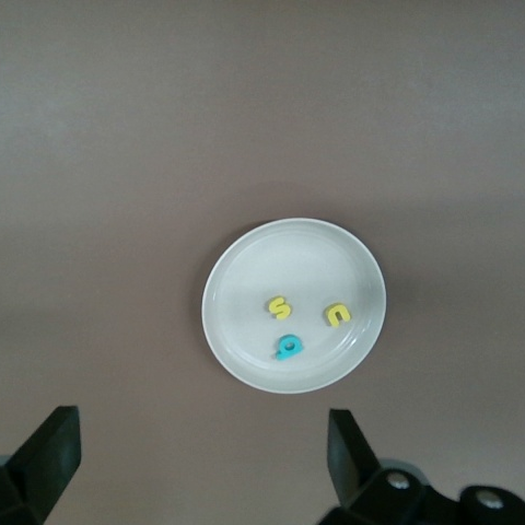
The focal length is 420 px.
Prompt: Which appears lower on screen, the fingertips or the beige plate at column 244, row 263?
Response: The fingertips.

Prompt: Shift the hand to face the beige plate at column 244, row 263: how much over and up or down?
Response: Right 23mm / up 27mm.

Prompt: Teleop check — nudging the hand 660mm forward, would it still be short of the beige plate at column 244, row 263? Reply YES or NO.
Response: NO.

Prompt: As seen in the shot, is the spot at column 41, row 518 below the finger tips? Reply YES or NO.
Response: YES.

